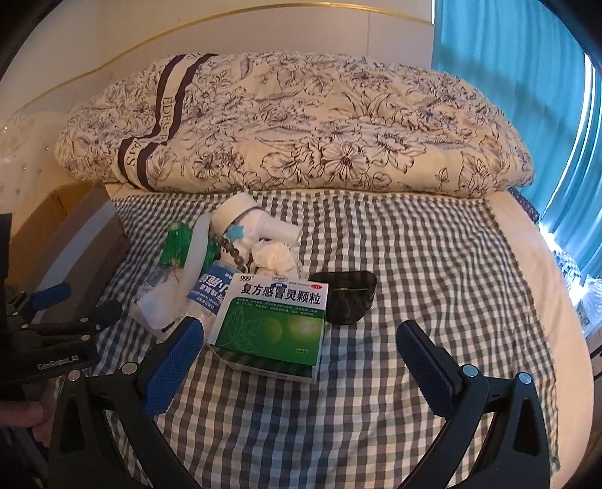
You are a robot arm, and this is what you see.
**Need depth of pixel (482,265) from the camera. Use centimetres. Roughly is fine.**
28 cm

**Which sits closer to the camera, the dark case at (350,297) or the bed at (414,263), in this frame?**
the dark case

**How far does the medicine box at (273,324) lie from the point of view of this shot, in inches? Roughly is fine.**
7 in

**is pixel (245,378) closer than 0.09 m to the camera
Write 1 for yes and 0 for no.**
0

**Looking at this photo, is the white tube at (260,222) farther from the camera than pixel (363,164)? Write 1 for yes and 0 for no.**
0

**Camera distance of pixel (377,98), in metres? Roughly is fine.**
0.47 m

